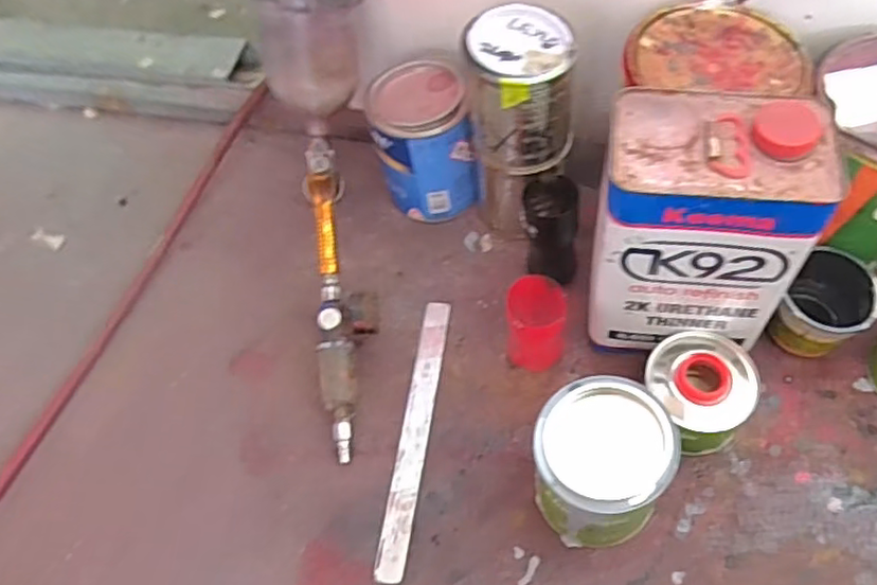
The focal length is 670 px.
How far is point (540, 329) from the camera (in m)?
0.617
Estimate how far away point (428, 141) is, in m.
0.680
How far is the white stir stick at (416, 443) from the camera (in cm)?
64.9
